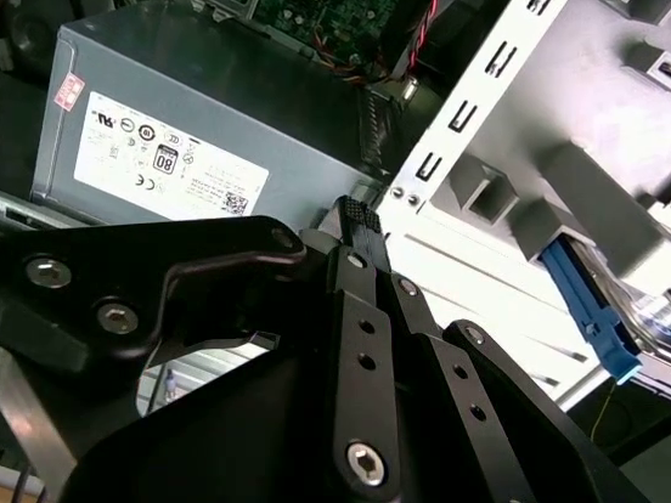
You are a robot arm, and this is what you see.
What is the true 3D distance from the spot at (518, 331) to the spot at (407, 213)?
310 mm
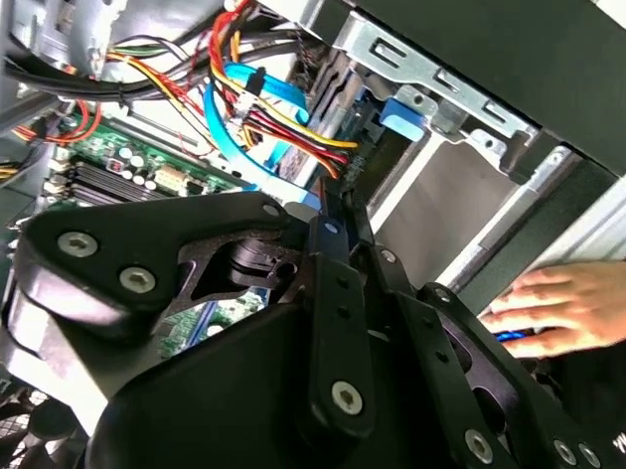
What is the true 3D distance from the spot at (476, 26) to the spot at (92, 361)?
136 mm
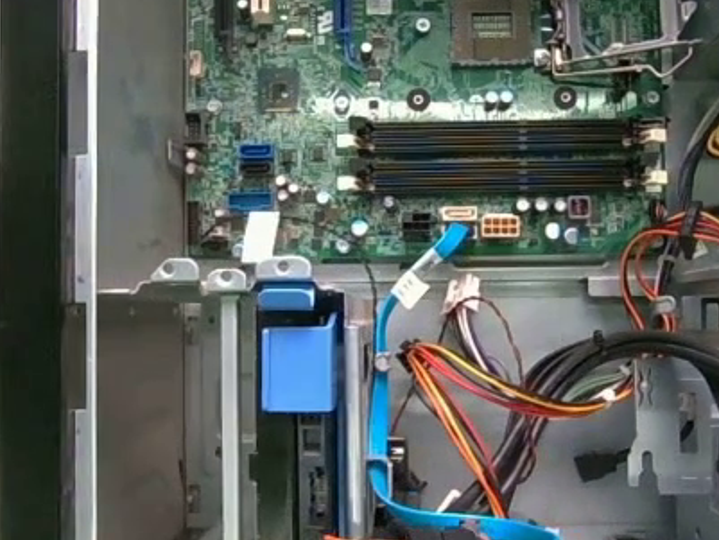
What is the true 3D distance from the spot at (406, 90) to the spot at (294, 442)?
210 mm
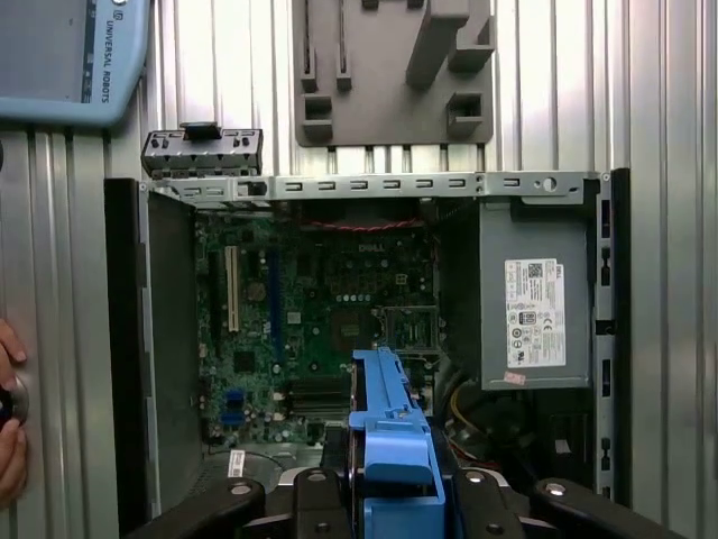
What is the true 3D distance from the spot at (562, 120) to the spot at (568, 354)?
281 mm
